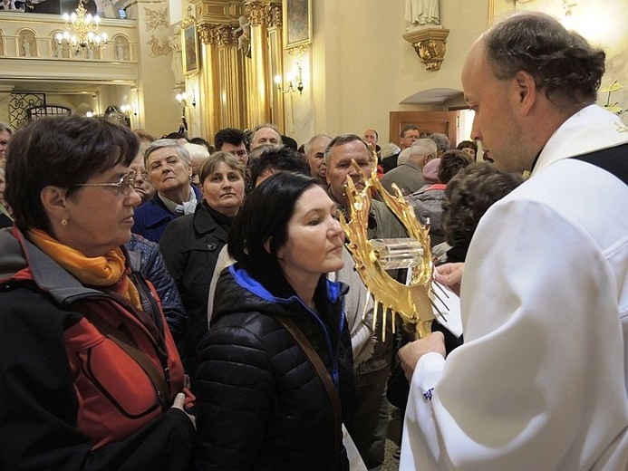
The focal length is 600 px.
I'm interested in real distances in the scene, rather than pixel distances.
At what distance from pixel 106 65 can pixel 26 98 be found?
13.0 feet

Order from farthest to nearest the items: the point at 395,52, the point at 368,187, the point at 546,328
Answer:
the point at 395,52, the point at 368,187, the point at 546,328

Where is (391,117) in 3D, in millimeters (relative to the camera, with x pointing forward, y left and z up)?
(10578, -1376, 2088)

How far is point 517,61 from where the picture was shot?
1.42m

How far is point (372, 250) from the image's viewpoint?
1716 millimetres

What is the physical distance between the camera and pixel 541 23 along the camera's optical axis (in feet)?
4.75

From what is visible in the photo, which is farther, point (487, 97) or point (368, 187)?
point (368, 187)

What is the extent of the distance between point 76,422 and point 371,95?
9879mm

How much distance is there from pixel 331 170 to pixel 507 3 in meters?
5.61

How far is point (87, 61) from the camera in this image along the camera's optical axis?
17.8 m

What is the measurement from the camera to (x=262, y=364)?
1.62 m

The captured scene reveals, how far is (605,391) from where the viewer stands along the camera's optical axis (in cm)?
114

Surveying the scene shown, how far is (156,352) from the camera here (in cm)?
160

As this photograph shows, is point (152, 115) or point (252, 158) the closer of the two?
point (252, 158)

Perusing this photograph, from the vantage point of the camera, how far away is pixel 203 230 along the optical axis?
3.05m

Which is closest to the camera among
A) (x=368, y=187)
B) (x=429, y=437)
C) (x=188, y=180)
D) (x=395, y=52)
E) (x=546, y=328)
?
(x=546, y=328)

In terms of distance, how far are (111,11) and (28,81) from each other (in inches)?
149

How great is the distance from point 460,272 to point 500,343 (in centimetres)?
89

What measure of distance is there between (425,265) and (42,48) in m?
18.4

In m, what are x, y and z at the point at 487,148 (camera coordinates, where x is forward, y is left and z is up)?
(1.52, -0.44, 0.22)

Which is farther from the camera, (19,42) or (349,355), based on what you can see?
(19,42)

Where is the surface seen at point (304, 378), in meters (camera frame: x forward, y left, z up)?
(1.69, 0.03, -0.40)

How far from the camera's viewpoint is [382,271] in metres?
1.68
